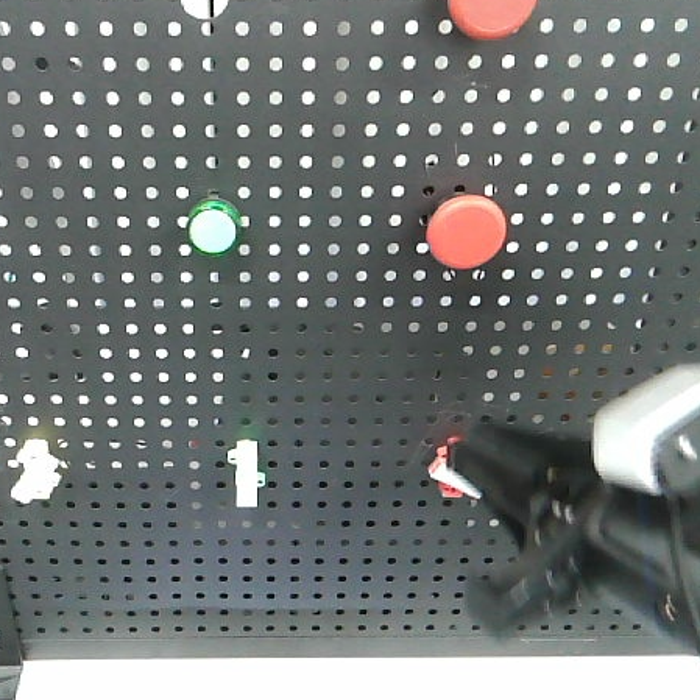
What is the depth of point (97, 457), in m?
0.467
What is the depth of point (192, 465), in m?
0.470
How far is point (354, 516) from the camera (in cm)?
48.9
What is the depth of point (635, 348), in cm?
44.2
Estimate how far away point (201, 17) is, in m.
0.357
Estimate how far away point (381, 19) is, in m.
0.359
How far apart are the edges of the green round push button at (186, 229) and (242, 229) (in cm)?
3.0
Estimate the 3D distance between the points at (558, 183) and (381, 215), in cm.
9.3
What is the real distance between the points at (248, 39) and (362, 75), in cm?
5.7
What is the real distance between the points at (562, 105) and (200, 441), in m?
0.270
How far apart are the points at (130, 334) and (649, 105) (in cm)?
29.3
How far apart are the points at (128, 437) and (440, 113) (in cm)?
25.4
